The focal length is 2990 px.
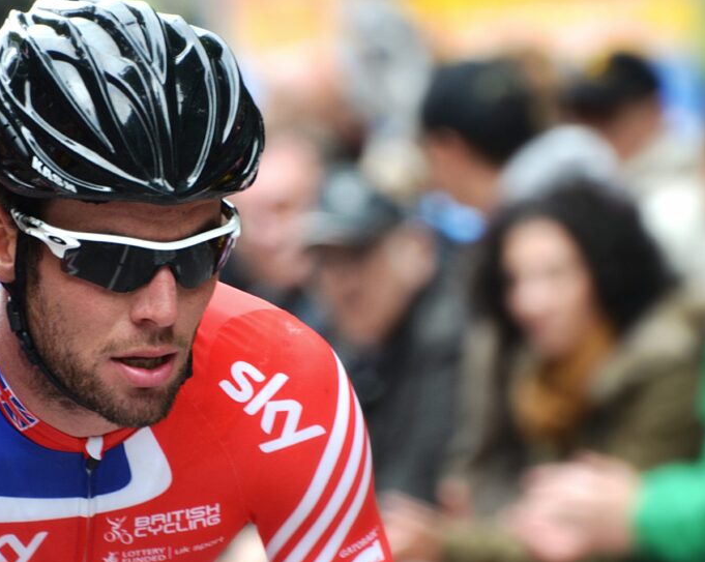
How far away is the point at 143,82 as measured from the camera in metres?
5.25

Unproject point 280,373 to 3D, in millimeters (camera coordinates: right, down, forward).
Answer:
(-147, 187, 6078)

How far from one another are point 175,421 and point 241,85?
807mm

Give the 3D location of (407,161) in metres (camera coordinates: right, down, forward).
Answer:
(0.30, -0.65, 16.36)

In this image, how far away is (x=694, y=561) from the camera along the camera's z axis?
8.66 meters

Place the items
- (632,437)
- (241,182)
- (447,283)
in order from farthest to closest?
(447,283)
(632,437)
(241,182)

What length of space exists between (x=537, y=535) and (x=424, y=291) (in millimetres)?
2234

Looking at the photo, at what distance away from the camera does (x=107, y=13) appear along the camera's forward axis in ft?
17.7

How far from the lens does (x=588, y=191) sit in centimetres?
1026

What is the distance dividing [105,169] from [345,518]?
118cm

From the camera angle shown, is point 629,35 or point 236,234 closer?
point 236,234

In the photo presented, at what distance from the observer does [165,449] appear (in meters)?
6.03

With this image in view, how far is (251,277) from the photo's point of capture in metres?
14.2

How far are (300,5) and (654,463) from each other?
14973 mm

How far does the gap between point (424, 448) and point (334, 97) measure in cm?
785

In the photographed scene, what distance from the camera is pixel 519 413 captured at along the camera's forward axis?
32.8 feet

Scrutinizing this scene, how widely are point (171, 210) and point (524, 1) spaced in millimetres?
16293

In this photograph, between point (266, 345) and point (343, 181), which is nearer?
point (266, 345)

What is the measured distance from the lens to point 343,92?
1834 centimetres

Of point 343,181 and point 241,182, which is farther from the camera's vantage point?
point 343,181

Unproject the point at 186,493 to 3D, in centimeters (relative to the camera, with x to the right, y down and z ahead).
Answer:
(-33, 43, 601)

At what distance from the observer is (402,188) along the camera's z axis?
14.3 meters

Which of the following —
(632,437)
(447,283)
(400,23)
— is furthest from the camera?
(400,23)
